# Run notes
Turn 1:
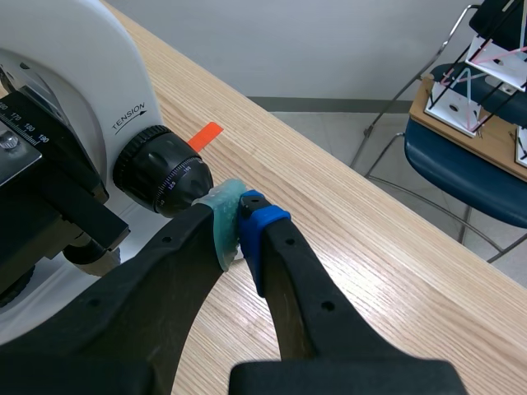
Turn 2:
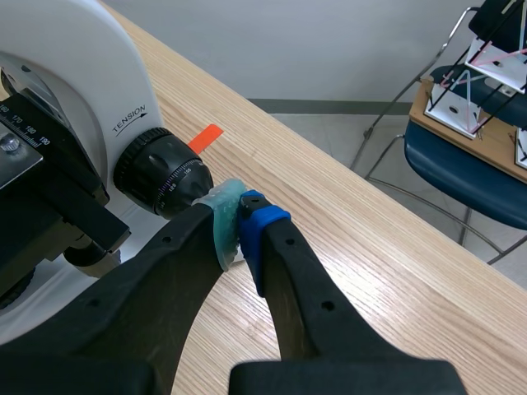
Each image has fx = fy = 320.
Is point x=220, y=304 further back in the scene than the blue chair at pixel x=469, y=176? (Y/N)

N

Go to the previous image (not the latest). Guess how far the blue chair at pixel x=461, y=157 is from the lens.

91.9 cm

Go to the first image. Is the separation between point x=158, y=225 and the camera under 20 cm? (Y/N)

N

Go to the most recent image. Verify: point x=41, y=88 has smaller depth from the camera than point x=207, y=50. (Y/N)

Y

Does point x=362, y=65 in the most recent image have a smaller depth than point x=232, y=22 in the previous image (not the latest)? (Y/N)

N

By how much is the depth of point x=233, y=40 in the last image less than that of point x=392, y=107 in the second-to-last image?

50.5 cm

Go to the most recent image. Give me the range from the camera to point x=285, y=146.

42.7 cm

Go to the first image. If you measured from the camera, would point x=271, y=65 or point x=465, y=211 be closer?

point x=271, y=65

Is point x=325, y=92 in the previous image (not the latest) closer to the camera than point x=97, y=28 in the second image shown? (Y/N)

N

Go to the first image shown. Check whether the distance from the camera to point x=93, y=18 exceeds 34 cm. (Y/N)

N

